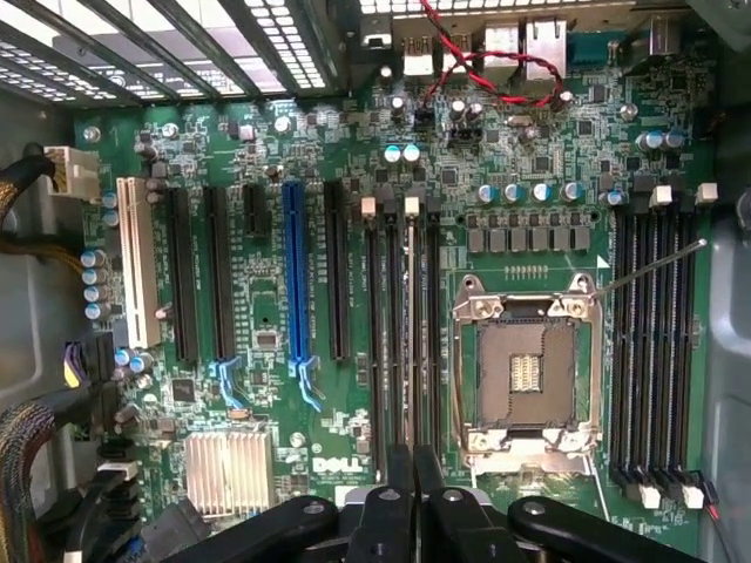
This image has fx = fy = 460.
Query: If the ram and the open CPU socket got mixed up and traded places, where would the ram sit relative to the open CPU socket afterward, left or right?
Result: right
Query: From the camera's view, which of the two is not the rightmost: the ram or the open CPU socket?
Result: the ram
